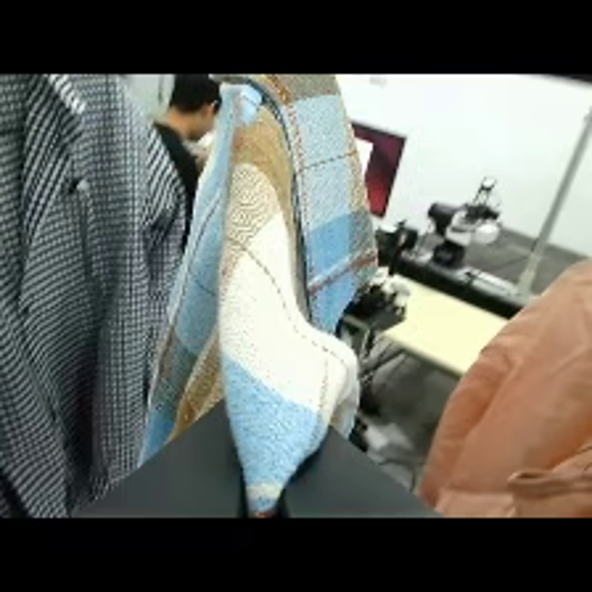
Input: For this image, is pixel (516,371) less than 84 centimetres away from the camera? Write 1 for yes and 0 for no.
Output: 1
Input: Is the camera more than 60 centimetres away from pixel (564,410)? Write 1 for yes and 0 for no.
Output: 0
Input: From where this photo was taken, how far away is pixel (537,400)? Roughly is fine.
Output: 47 centimetres
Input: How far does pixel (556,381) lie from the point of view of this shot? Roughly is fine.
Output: 46 centimetres
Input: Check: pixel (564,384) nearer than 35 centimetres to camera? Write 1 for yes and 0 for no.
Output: 0
